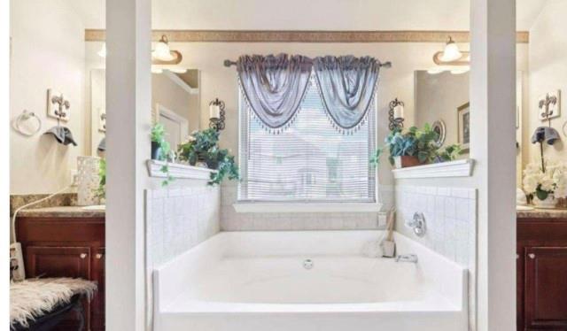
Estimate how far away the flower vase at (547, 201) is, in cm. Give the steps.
Edge pixels: (532, 203), (557, 199)
Actual span ≈ 17.5 cm
Span in pixels = √((557 - 532)² + (203 - 199)²) = 25 px
Focal length ≈ 330 px
Depth = focal length × actual span / span in pixels = 330 × 17.5 / 25 = 231.0 cm
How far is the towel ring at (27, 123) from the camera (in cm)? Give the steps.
Edge pixels: (18, 133), (36, 114)
Actual span ≈ 17.8 cm
Span in pixels = √((36 - 18)² + (133 - 114)²) = 26 px
Depth = focal length × actual span / span in pixels = 330 × 17.8 / 26 = 225.9 cm
